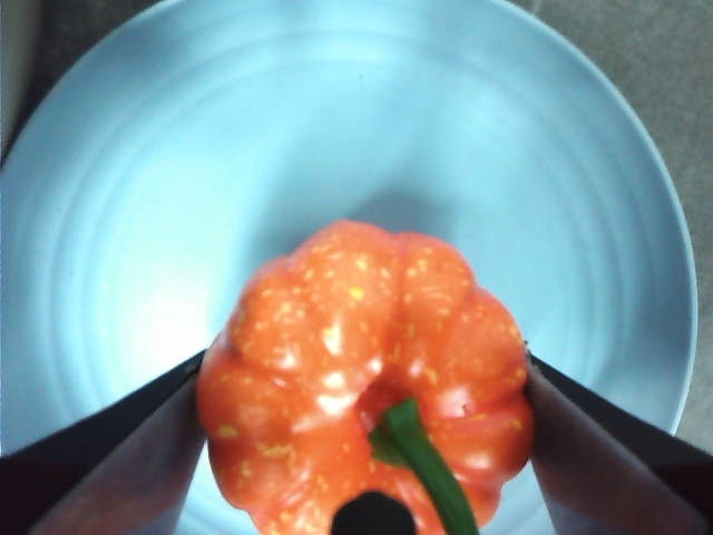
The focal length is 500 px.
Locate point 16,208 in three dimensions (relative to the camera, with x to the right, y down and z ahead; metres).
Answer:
(-0.094, -0.015, 0.135)

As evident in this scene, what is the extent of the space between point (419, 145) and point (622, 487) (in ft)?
0.361

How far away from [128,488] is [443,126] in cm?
12.7

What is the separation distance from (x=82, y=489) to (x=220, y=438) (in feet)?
0.090

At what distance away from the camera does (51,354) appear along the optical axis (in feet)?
0.497

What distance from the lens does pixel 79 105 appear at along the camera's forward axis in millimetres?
133

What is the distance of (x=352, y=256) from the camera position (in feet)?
0.359

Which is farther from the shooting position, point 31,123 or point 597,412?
point 31,123

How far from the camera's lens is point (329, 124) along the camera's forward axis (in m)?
0.158

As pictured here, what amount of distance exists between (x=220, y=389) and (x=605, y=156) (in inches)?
4.97

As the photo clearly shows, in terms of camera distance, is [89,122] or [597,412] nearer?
[597,412]

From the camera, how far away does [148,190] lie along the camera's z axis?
154 millimetres

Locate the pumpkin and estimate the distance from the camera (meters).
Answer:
(357, 347), 0.101 meters

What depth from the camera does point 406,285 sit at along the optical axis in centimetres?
11.1

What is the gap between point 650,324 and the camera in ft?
0.519

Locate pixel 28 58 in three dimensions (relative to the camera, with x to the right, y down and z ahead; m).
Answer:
(-0.083, -0.051, 0.123)

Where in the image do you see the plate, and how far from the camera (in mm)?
[168, 223], 158 mm

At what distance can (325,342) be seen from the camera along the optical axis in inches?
3.95
